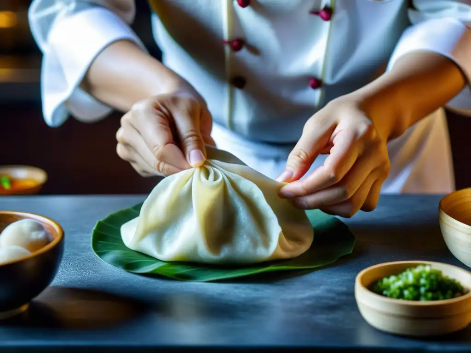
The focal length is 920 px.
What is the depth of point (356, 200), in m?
1.00
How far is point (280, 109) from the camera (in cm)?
124.1
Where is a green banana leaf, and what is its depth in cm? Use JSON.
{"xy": [144, 263], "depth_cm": 94.7}
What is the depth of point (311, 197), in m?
0.98
